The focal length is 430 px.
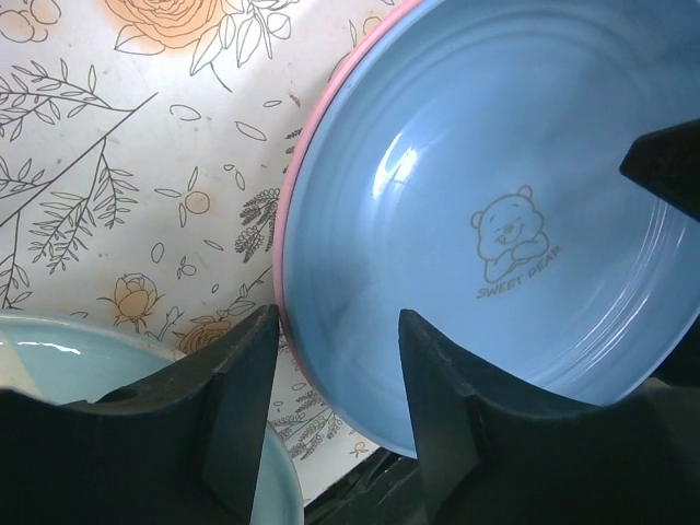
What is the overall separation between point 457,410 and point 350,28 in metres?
0.150

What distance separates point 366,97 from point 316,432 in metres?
0.168

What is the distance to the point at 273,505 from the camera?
0.573ft

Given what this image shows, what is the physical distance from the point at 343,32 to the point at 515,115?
74mm

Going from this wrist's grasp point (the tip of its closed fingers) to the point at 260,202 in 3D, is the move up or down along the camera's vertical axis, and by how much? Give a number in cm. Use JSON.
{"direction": "up", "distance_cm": 4.4}

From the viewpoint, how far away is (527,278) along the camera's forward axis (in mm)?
195

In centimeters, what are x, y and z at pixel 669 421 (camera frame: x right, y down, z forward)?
(2.5, 1.2, 3.3)

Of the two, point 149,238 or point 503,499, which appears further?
point 149,238

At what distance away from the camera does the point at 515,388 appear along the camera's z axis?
80 millimetres

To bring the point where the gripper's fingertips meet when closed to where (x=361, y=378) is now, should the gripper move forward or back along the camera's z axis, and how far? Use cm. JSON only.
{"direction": "forward", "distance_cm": 2.9}

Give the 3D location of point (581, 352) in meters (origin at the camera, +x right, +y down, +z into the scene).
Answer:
(0.118, 0.042, 0.209)

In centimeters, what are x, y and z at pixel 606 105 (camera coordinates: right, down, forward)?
(10.5, -6.4, 16.8)

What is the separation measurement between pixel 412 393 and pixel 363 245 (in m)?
0.065

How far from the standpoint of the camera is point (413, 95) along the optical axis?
14.6 cm

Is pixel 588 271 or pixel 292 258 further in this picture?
pixel 588 271

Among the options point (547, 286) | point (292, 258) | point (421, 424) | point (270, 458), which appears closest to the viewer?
point (421, 424)

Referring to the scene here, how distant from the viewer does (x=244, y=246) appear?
0.180 metres

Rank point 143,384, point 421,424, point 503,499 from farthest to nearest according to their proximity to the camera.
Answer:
point 421,424 → point 143,384 → point 503,499

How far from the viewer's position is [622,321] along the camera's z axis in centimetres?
20.6

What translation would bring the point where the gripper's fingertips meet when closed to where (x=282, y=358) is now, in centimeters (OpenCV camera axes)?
(-2.7, 2.5, 5.5)

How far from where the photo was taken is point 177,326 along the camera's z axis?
182 mm

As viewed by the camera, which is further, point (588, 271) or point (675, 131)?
point (588, 271)

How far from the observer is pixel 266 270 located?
18.7 centimetres

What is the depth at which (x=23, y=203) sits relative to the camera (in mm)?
150

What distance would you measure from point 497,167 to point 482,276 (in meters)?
0.047

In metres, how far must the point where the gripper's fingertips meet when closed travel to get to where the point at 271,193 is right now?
0.062

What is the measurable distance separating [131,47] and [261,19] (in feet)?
0.152
